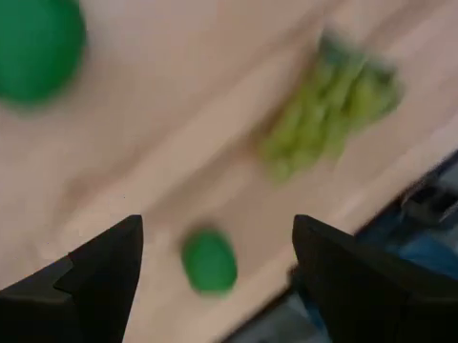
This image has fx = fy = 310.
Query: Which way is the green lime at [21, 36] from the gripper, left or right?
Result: Left, as far as I can tell.
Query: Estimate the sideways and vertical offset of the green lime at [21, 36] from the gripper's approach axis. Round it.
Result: Move the gripper 4 inches to the left and 3 inches up.
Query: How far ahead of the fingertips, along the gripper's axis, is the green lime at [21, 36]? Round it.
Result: About 3 inches, forward only.
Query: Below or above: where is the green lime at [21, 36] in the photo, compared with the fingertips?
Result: The green lime at [21, 36] appears above the fingertips in the photo.
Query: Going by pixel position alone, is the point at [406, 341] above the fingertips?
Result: No.
